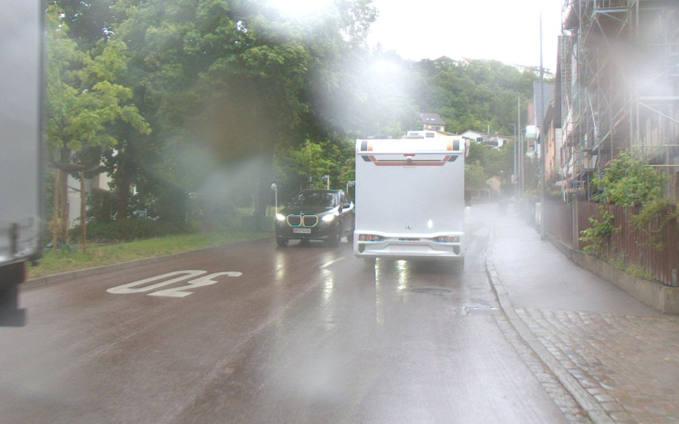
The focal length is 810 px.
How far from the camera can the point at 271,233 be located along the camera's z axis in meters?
27.5

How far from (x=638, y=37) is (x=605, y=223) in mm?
8194

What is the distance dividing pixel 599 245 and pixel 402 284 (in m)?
3.74

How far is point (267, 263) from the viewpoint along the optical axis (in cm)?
1819

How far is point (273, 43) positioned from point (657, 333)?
53.3 ft

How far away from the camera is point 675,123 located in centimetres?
1967

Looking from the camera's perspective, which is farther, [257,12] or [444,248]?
[257,12]

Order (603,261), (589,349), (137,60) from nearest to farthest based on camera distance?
1. (589,349)
2. (603,261)
3. (137,60)

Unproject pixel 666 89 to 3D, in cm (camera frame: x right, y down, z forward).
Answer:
(832, -298, 2063)

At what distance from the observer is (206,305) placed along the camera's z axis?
11.2 m

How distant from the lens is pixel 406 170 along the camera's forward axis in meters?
15.9

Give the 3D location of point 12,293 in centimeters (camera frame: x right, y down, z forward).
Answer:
(-254, 60, 622)

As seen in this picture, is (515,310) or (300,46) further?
(300,46)

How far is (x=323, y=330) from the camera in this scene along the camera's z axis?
934 centimetres

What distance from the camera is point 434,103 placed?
51.9ft

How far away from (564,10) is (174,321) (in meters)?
21.0

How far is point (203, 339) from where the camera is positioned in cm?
853

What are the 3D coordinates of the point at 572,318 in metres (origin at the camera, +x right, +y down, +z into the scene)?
(2.92, 1.27, 10.22)

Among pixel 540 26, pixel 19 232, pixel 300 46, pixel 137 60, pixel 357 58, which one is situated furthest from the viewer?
pixel 357 58

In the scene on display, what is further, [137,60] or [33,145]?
[137,60]

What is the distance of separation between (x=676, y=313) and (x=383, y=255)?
21.8 ft

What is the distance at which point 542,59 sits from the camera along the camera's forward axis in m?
26.3

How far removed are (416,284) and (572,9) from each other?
1286 centimetres
